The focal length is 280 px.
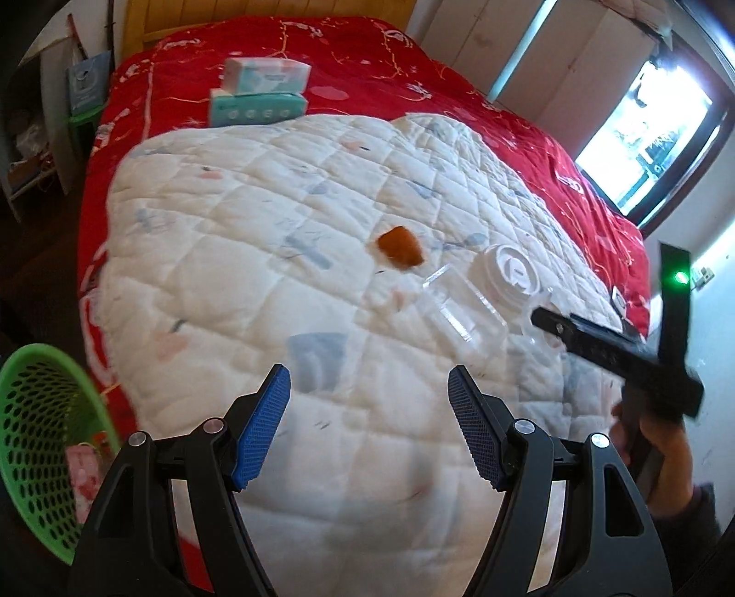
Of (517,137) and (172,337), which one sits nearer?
(172,337)

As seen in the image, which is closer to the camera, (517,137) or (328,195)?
(328,195)

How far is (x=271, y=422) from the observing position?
0.304ft

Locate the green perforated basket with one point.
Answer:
[42, 441]

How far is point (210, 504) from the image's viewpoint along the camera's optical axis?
4.3 cm

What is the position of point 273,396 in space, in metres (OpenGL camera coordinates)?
(-0.036, -0.038, -0.099)

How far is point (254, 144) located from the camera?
0.944 ft

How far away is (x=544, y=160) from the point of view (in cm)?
85.5

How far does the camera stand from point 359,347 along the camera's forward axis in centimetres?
19.8

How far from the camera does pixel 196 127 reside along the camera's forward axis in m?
0.306

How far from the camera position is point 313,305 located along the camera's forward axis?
0.652ft

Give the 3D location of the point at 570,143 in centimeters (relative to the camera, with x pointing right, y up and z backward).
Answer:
(123.6, 94.1, -122.7)

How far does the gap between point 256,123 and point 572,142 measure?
1.793 m

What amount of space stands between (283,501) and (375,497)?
0.177ft

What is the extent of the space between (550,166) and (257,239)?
111.7cm

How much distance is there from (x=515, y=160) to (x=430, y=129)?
1.191ft

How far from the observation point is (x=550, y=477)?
0.163 ft

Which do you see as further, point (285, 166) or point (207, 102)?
point (207, 102)
